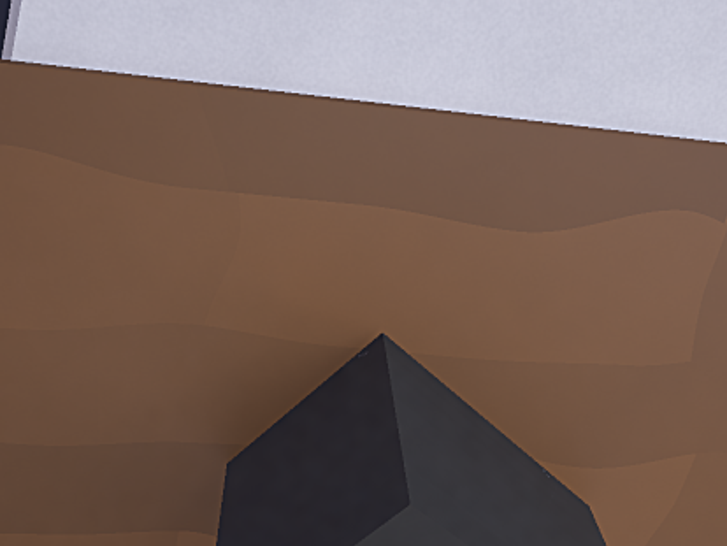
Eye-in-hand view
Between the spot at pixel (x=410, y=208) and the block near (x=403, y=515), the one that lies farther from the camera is the spot at pixel (x=410, y=208).
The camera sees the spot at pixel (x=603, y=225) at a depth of 14 centimeters.
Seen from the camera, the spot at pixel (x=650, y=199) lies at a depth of 14 centimeters.
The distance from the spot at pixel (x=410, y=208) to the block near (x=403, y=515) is 5 centimeters.
